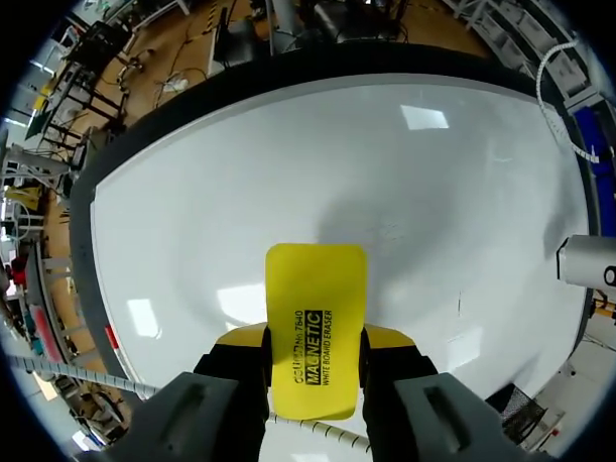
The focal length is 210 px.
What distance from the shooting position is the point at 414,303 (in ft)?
0.527

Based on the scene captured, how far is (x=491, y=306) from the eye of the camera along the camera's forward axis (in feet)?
0.497

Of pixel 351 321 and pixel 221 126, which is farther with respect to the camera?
pixel 221 126

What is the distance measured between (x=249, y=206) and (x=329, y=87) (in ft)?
0.448

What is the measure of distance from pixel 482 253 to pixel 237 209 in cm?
23.5

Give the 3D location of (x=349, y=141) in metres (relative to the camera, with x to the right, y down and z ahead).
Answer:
(0.035, -0.077, 0.169)

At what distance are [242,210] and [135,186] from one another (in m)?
0.156

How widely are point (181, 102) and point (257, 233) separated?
0.191m

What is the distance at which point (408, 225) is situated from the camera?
0.535ft

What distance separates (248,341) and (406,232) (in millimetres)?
143

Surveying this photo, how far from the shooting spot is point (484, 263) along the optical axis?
15.4 cm

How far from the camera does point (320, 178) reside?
17.0 cm

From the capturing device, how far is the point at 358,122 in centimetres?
16.8

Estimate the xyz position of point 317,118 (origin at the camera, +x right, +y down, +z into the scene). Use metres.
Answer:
(0.007, -0.101, 0.171)

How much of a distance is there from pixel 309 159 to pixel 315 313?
4.95 inches

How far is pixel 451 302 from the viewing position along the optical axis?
15.7 cm

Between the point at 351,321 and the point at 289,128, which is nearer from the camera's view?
the point at 351,321

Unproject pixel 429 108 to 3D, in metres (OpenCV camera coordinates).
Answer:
(0.121, -0.124, 0.162)

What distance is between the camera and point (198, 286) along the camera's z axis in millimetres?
177

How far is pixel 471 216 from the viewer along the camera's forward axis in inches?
6.18
